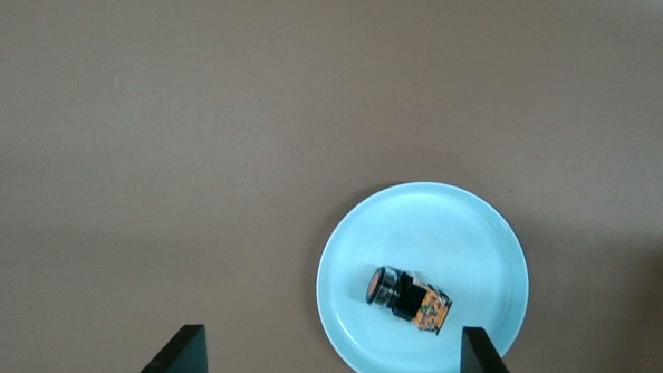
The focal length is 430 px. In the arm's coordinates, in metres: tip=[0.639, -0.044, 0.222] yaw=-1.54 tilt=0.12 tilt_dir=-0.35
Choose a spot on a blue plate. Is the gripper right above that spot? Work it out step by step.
Blue plate: at (428, 229)
Where the gripper would land: (339, 262)
Offset right in the image ≈ 0.081 m
Offset up in the image ≈ 0.028 m
Image right, in the arm's axes = (cos(yaw), sin(yaw)) = (cos(-1.54), sin(-1.54)) = (0.031, -1.000)
Image up, in the arm's axes = (-sin(yaw), cos(yaw)) = (1.000, 0.031)
Move = offset right * image right + offset up * image up = 0.081 * (0.031, -1.000) + 0.028 * (1.000, 0.031) = (0.031, -0.080) m
New position = tip + move = (0.639, -0.044) + (0.031, -0.080) = (0.670, -0.124) m
Distance to move = sqrt(0.031^2 + (-0.080)^2) = 0.086 m
Lined up (within 0.02 m)? 0.086 >= 0.02, so no
